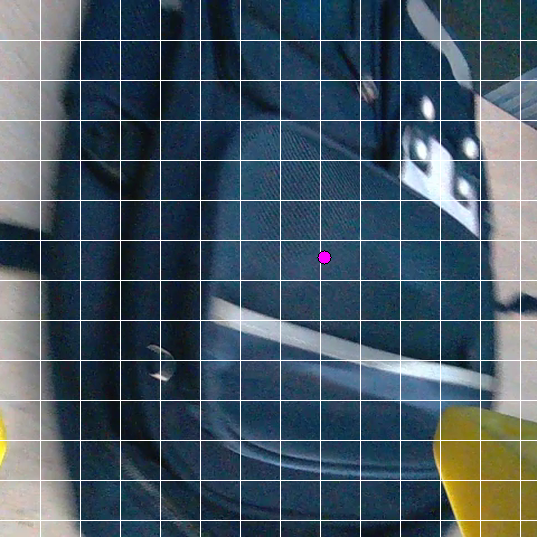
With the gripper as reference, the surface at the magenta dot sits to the right.
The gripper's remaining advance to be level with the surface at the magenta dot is 134 millimetres.
